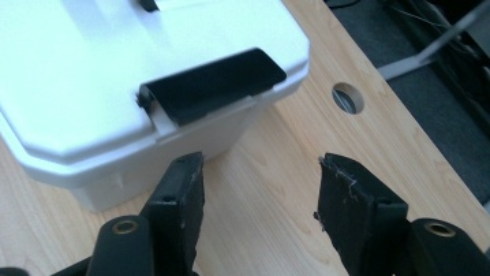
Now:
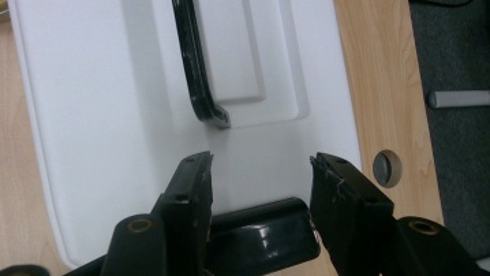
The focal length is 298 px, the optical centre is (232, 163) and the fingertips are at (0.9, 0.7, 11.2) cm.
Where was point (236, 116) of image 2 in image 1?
[162, 2]
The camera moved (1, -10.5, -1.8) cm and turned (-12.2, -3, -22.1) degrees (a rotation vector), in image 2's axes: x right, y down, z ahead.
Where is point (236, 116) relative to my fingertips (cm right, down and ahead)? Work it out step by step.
Match in image 1: (162, 2)
Lens distortion: small
Without the rotation = (162, 2) rotated by (12.2, 3, 22.1) degrees = (257, -104)
Shift in y = -104 - 116 = -220 px
Pixels from centre = -104 - 163 = -267 px
Depth = (focal length * move down - pixels from centre * move ahead) / shift = (298 * (-10.5) - (-267) * (-1.8)) / (-220) = (-3129 - 480.6) / (-220) = -3609.6 / (-220) = 16.4 cm
Right of the camera = (x - centre x) * depth / focal length = (236 - 232) * 16.4 / 298 = 0.2 cm
Down from the camera = (y - centre y) * depth / focal length = (116 - 163) * 16.4 / 298 = -2.6 cm
From the fingertips = (right, down, depth) - fingertips = (0.2, -2.6, 16.4) - (0.9, 0.7, 11.2) = (-0.7, -3.3, 5.2) cm
Between the fingers? no
